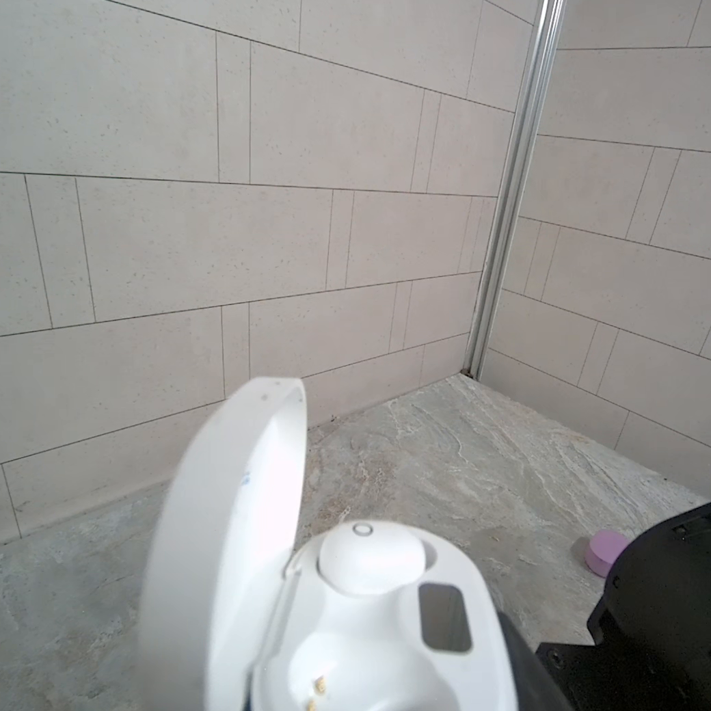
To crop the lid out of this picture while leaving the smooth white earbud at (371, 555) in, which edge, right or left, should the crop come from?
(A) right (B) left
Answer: B
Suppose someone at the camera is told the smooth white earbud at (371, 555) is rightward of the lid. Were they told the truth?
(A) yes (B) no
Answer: A
